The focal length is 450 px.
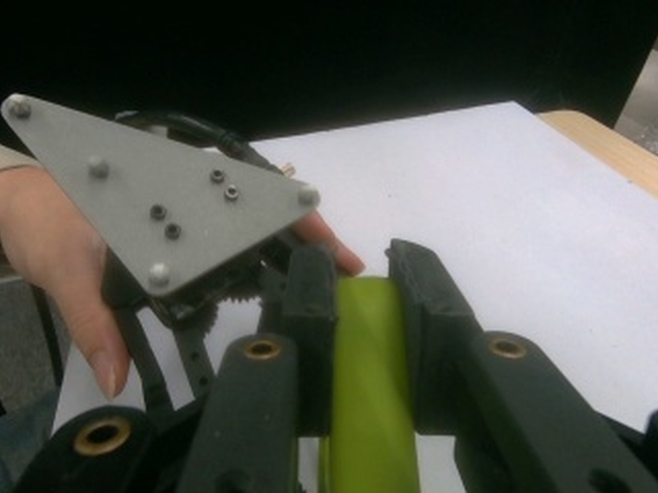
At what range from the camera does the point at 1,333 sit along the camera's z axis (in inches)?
45.18

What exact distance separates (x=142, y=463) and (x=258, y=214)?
9.9 cm

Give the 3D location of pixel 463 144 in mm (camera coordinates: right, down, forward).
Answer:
(147, -111, 492)

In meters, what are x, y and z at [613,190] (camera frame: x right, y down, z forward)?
(0.268, -0.053, 0.423)

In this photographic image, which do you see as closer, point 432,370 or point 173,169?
point 432,370

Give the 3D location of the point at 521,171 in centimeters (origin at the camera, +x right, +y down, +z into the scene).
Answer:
(19.2, -7.5, 45.0)

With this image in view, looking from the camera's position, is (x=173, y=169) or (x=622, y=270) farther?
(x=622, y=270)

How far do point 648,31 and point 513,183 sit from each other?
104.5 cm

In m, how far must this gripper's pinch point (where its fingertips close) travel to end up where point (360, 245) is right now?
0.259

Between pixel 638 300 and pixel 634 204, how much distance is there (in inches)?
5.01

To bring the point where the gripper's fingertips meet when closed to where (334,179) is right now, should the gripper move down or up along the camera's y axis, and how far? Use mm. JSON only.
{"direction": "up", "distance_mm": 73}

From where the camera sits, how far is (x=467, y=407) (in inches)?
3.00

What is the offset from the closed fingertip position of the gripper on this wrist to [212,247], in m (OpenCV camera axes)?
(-0.044, -0.006, 0.030)

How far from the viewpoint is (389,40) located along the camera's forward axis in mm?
862

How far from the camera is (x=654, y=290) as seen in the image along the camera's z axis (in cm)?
32.7

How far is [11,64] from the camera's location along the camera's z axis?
0.621 m

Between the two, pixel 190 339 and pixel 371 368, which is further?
pixel 190 339

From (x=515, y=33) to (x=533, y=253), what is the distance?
82.7 cm

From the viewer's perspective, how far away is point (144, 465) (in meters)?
0.057

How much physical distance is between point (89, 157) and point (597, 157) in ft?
1.725

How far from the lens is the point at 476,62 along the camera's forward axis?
0.986 metres

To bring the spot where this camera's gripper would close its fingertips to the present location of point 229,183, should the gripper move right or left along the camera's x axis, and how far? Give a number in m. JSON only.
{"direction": "left", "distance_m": 0.039}

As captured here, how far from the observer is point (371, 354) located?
8.9cm

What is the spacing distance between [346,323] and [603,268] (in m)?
0.326

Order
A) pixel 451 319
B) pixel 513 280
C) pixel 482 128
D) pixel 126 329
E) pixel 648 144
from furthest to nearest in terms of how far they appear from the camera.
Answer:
1. pixel 648 144
2. pixel 482 128
3. pixel 513 280
4. pixel 126 329
5. pixel 451 319

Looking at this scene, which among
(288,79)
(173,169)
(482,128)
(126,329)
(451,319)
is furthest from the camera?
(288,79)

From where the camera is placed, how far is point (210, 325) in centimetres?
18.6
